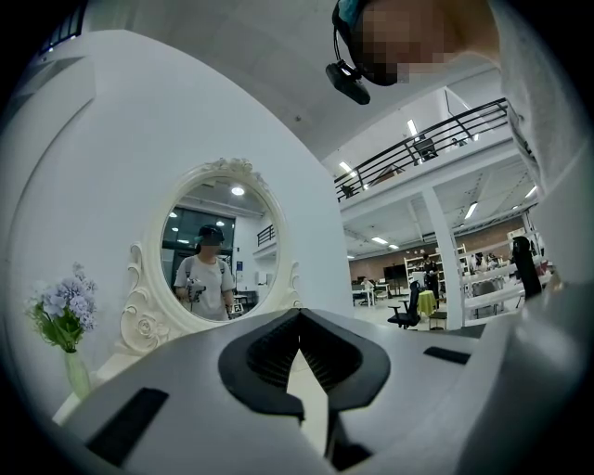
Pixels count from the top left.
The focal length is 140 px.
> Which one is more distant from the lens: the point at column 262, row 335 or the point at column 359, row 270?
It's the point at column 359, row 270.
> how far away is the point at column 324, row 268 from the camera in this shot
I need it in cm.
It's 81.9 cm away.
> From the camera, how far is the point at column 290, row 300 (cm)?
The depth is 55.9 cm.
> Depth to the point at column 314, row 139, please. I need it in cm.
Around 393.2 cm.
